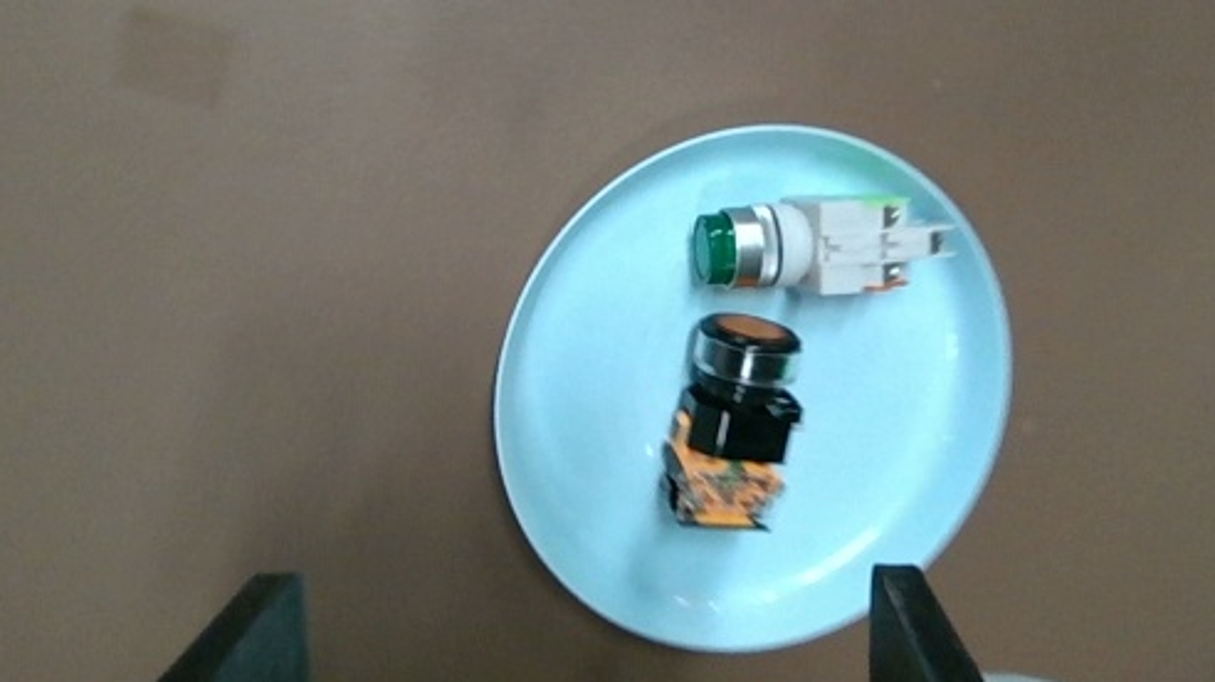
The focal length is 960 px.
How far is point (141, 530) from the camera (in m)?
0.297
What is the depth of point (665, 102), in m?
0.319
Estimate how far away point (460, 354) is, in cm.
31.4
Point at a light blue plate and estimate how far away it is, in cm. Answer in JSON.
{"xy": [902, 389], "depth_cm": 35.1}
